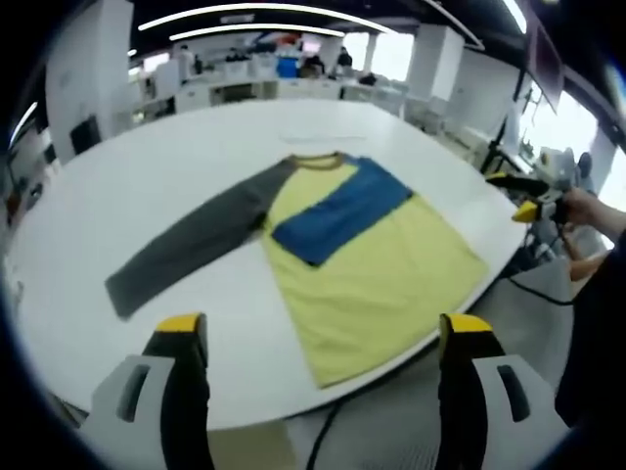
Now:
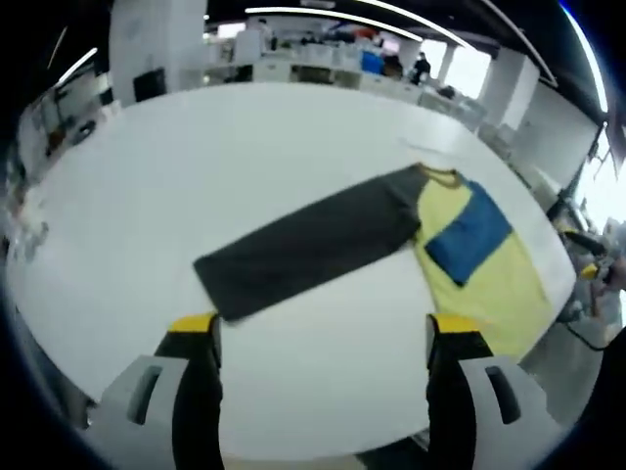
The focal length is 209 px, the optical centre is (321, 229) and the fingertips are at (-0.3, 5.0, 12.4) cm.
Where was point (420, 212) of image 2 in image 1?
[274, 203]
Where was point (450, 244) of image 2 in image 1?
[300, 227]
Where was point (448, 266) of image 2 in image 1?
[297, 250]
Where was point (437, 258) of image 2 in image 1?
[284, 243]
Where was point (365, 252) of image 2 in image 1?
[206, 252]
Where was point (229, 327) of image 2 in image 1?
[126, 323]
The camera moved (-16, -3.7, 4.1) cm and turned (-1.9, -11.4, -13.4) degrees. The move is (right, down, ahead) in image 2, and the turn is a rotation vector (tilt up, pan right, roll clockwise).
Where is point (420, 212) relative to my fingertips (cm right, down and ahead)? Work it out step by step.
In image 1: (274, 203)
Lens distortion: too large to triangulate
Depth by eye ≈ 32.0 cm
Right of the camera ≈ 16.4 cm
Down from the camera ≈ -2.7 cm
Offset = (right, down, depth) - fingertips = (16.4, -2.7, 32.0) - (-0.3, 5.0, 12.4) = (16.7, -7.7, 19.6) cm
Is that point where the fingertips would close? no
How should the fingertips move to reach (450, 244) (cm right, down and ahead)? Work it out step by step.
In image 1: (300, 227)
Lens distortion: too large to triangulate
Depth by eye ≈ 27.5 cm
Right of the camera ≈ 19.7 cm
Down from the camera ≈ 2.3 cm
Offset = (right, down, depth) - fingertips = (19.7, 2.3, 27.5) - (-0.3, 5.0, 12.4) = (20.0, -2.7, 15.1) cm
Is that point where the fingertips would close? no
